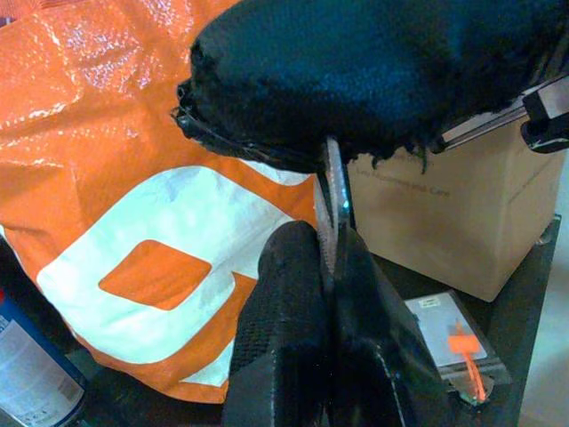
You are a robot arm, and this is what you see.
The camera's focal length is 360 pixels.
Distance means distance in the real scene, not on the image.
Query: Tell me how far it is between point (440, 334) and point (324, 78). No need to be exact.
Result: Around 13 in
Query: Find the distance between point (153, 55) and the camera. No need to be exact.
Result: Around 10 in
Query: How far off is point (354, 28) from point (42, 13)? No need to be exact.
Result: Around 9 in
